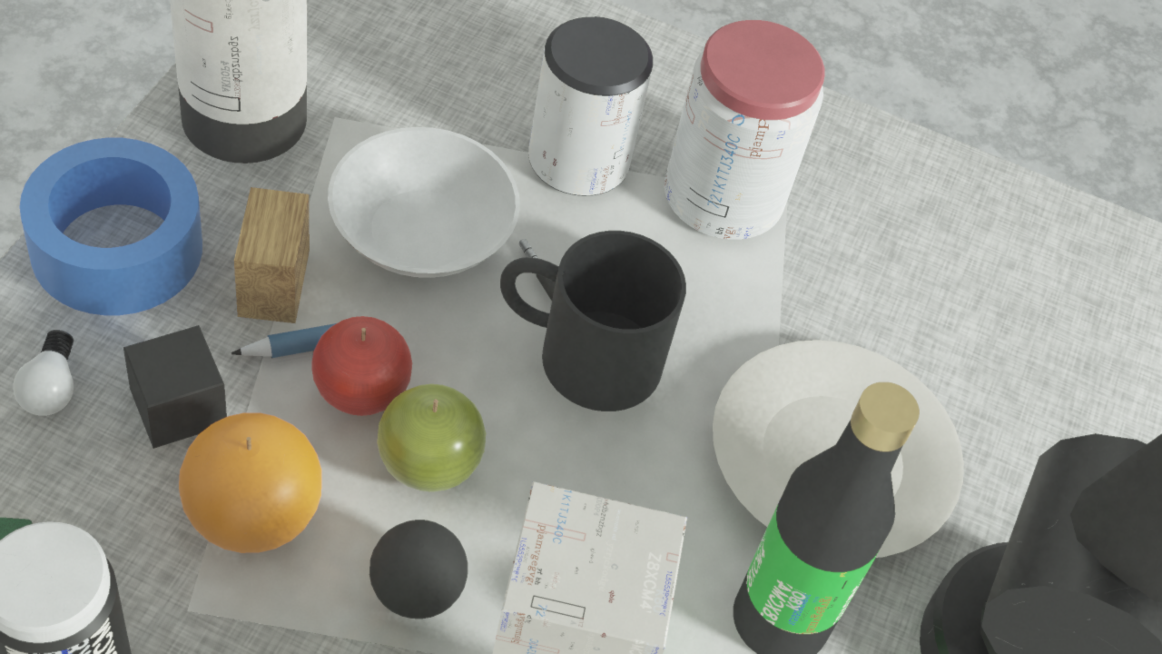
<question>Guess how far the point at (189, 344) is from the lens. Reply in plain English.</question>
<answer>I'd say 989 mm.</answer>
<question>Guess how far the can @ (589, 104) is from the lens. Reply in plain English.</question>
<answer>I'd say 1084 mm.</answer>
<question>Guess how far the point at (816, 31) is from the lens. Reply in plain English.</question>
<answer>I'd say 2519 mm.</answer>
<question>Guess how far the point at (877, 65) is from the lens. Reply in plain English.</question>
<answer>I'd say 2491 mm.</answer>
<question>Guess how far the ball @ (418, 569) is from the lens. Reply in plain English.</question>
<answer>I'd say 912 mm.</answer>
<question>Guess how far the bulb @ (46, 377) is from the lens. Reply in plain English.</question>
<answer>I'd say 977 mm.</answer>
